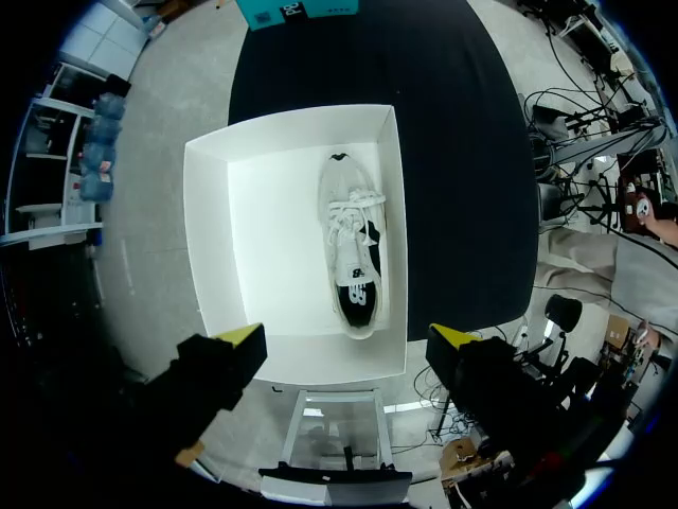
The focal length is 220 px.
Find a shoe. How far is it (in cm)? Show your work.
Location: (350, 202)
Edges: (325, 246), (378, 246)
Size in pixels = 378 - 325 = 53 px
Actual size: about 8.2 cm
Distance from the camera = focal length * actual size / size in pixels = 220 * 8.2 / 53 = 34.0 cm
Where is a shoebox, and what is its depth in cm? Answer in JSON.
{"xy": [252, 170], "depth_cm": 38.6}
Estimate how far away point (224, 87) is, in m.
1.04
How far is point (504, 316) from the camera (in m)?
0.42
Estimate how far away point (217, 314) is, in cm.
32.5
